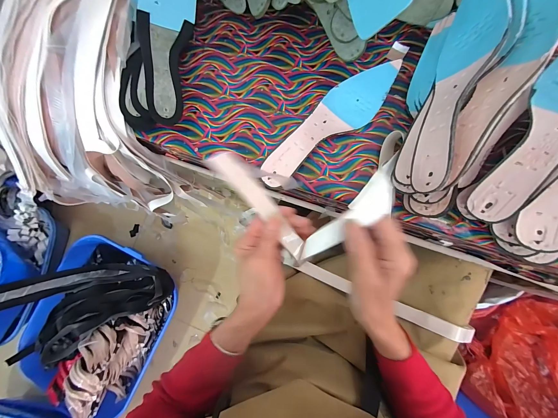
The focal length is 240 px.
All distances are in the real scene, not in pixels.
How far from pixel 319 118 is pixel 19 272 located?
1.177 meters

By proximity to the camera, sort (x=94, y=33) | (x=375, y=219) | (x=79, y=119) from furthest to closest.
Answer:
(x=79, y=119), (x=94, y=33), (x=375, y=219)

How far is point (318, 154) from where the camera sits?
1.192 feet

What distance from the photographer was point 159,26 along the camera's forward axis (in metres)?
0.368

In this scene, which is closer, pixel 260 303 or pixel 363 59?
pixel 260 303

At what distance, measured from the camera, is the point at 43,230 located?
1018 mm

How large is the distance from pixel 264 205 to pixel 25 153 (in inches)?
16.99

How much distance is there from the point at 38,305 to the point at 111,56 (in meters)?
1.155

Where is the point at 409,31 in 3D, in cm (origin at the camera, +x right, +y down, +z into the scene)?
(20.9, -28.5, 37.8)

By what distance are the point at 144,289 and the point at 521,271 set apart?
1040 mm

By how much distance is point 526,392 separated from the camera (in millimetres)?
686

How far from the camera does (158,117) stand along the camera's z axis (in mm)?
363

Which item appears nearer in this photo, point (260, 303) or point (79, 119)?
point (260, 303)

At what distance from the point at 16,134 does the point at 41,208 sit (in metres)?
0.858

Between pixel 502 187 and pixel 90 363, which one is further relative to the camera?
pixel 90 363

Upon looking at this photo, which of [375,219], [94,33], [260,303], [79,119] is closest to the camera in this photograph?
[375,219]

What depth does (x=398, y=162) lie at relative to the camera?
0.315 meters

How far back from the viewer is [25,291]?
83.4 cm

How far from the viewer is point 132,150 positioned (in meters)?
0.416

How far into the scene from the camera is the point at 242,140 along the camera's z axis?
382 mm

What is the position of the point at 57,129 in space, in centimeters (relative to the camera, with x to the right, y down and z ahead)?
(-36.0, -13.0, 38.2)

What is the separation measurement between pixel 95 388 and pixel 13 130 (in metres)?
0.916

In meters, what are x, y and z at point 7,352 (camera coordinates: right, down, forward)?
(-1.369, 0.725, 1.187)
